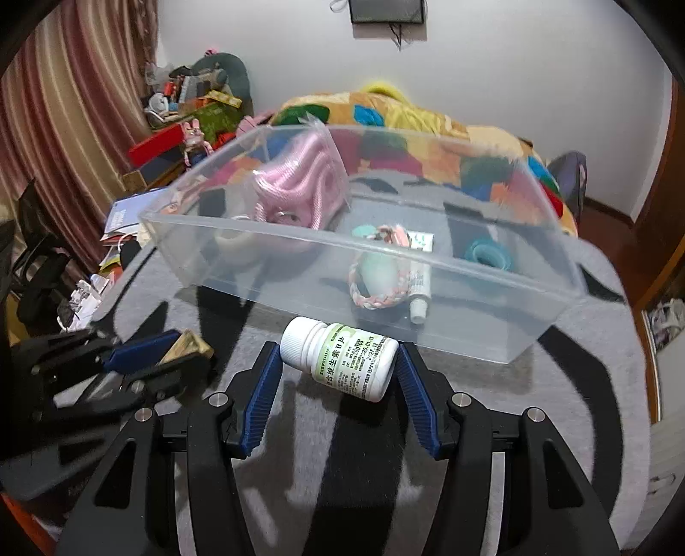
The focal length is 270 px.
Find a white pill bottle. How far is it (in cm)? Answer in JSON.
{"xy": [350, 359], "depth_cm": 10.0}
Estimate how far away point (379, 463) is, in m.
0.11
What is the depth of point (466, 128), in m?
0.63
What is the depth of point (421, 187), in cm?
22.6
